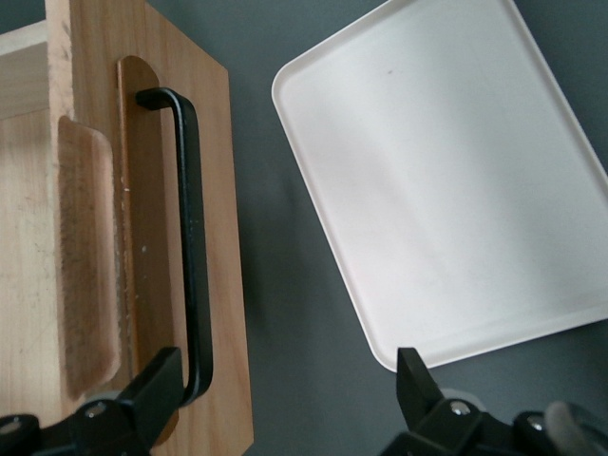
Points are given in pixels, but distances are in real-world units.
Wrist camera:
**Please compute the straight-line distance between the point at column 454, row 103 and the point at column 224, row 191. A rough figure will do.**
0.28 metres

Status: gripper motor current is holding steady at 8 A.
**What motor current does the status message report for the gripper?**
The reported gripper motor current is 8 A.

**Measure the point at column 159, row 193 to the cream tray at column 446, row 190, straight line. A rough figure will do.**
0.31 metres

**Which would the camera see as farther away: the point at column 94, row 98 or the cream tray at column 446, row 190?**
the cream tray at column 446, row 190

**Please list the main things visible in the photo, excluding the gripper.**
Wooden box or drawer, black handle, pale tray, grey surface

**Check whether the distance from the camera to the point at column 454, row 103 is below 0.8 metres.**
yes

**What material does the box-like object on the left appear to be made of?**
Light-coloured wood

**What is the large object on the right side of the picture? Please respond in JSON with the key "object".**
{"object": "tray"}

